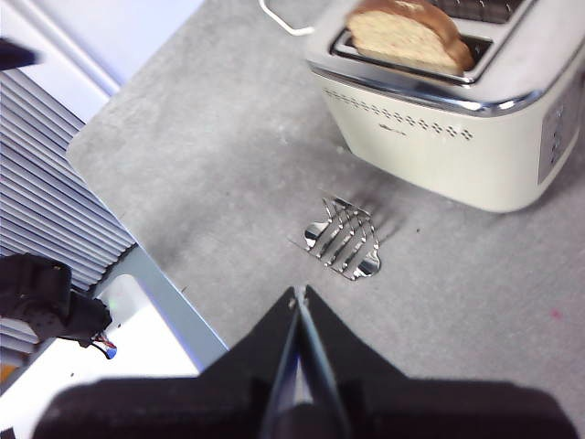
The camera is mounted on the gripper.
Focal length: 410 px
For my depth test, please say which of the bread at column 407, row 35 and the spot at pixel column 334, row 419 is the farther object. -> the bread at column 407, row 35
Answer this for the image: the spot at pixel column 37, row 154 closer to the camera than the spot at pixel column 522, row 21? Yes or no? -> no
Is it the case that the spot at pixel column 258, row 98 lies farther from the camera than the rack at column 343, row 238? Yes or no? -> yes
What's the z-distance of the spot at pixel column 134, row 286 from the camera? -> 62.4 centimeters
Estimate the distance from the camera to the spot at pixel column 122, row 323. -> 59.8 centimeters
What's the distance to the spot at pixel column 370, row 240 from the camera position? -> 49.6 centimeters
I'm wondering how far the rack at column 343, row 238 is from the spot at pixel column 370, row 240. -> 3.6 centimeters
